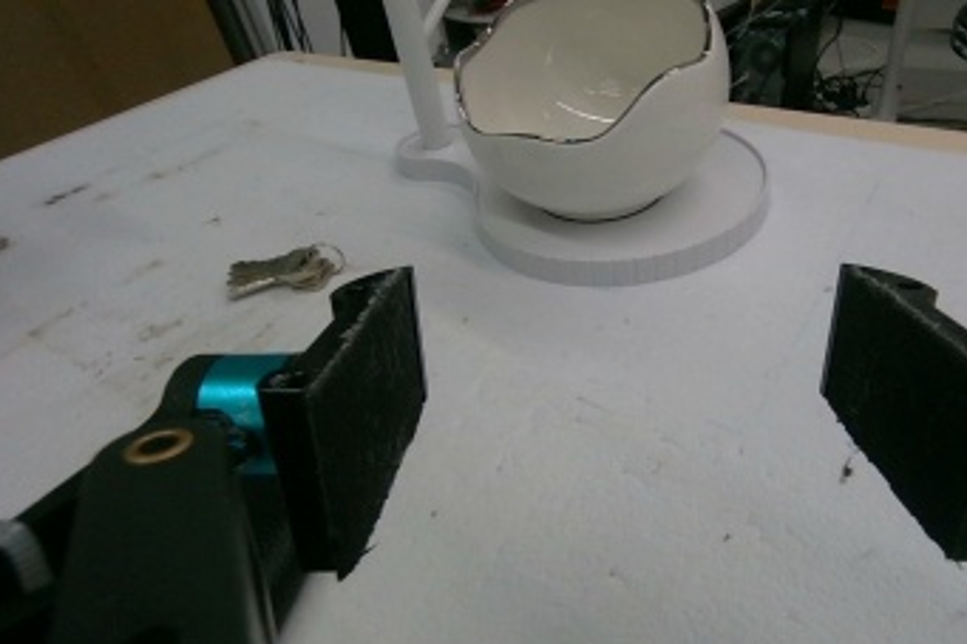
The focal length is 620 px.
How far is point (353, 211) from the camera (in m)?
0.39
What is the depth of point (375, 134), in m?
0.48
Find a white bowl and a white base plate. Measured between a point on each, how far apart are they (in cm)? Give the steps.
White bowl: pixel (594, 78), depth: about 34.5 cm
White base plate: pixel (656, 245), depth: about 30.0 cm
Gap across the image: about 10.5 cm
Depth gap = 34.5 - 30.0 = 4.5 cm
Total distance = sqrt(gap across the image^2 + depth gap^2) = sqrt(10.5^2 + 4.5^2) = 11.4 cm
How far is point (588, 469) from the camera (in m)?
0.22
